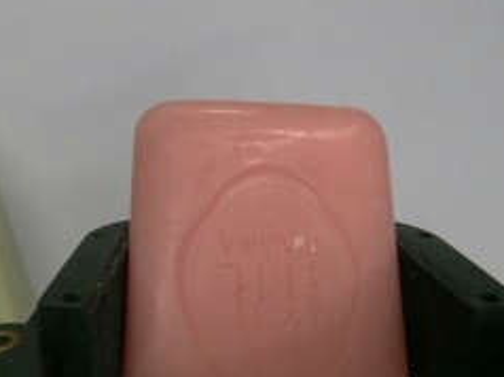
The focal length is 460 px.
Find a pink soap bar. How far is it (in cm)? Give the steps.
Pixel: (265, 371)
Endpoints: (130, 292), (399, 292)
Size in the image = 399 − 130 = 269 px
Physical size ≈ 4.9 cm
Distance from the camera = focal length × physical size ÷ size in the image = 460 × 4.9 ÷ 269 = 8.4 cm
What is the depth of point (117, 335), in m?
0.080
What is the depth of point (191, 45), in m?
0.240
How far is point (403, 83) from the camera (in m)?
0.237
